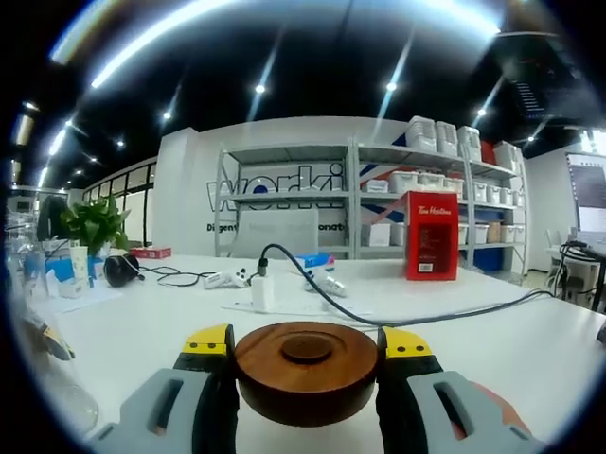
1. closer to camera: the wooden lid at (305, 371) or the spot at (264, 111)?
The wooden lid at (305, 371)
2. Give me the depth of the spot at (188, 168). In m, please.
2.54 m
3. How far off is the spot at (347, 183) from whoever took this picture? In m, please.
2.37 m
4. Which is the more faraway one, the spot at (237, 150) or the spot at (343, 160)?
The spot at (343, 160)
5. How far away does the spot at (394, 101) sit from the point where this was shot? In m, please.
2.26 m
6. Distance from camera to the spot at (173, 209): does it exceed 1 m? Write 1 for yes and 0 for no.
1
